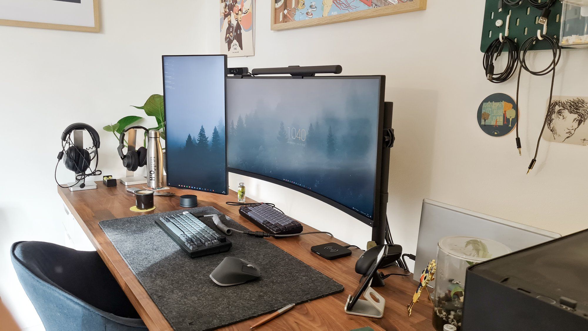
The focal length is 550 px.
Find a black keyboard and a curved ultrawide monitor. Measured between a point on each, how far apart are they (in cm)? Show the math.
Black keyboard: pixel (193, 235), depth ≈ 151.6 cm
Curved ultrawide monitor: pixel (310, 136), depth ≈ 155.6 cm
Difference in the image plane ≈ 42.5 cm
Depth difference = 155.6 - 151.6 = 4.0 cm
Straight-line distance = √(difference in the image plane² + depth difference²) = √(42.5² + 4.0²) = 42.7 cm
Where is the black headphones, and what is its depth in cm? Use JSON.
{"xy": [77, 153], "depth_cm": 219.9}
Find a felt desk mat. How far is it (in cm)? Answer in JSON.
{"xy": [194, 281], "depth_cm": 128.9}
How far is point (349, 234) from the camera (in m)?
1.722
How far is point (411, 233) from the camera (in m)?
1.508
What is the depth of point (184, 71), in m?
1.914
